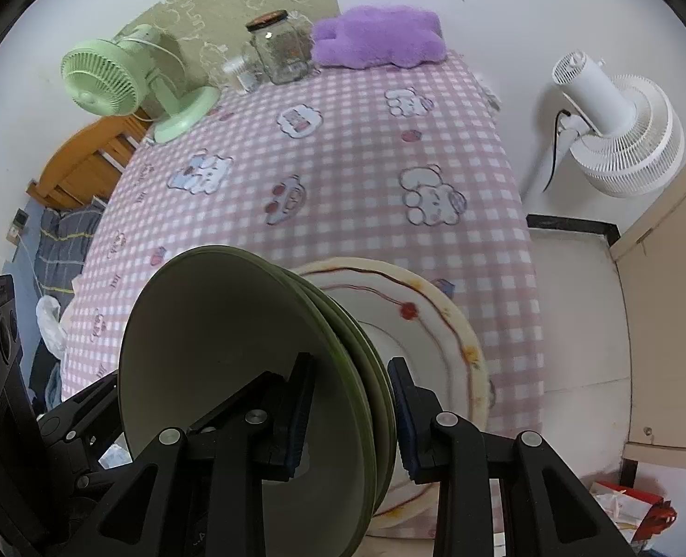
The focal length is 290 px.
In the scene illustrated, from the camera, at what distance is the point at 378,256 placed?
26.0cm

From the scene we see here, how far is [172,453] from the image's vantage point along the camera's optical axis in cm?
5.7

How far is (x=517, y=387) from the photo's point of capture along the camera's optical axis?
0.190m

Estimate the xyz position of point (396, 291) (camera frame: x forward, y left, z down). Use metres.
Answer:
(0.191, -0.036, 0.009)

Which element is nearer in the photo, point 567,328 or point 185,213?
point 185,213

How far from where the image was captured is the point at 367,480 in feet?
0.210

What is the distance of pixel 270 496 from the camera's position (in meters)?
0.108

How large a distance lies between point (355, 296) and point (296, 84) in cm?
42.5

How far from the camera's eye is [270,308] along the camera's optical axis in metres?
0.115

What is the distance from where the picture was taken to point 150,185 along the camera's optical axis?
0.409 meters

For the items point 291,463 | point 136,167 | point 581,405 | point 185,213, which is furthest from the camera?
point 581,405

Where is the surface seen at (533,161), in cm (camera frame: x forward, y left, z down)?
(63.9, -54.3, -34.5)

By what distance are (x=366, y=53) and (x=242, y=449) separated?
516 millimetres

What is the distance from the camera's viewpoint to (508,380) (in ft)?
0.637

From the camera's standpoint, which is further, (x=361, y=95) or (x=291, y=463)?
(x=361, y=95)

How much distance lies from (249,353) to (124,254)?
38.8 cm

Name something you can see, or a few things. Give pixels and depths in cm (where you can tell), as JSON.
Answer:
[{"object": "cream plate", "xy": [444, 308], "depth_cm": 17.9}, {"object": "beige cabinet", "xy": [676, 299]}, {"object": "white floor fan", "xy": [620, 127]}]

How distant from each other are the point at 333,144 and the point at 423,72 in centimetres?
22.5
